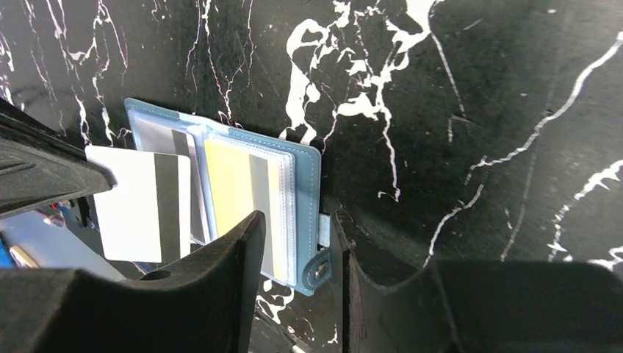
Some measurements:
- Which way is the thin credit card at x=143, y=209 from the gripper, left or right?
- Left
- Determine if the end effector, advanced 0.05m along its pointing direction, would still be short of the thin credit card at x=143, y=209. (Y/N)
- N
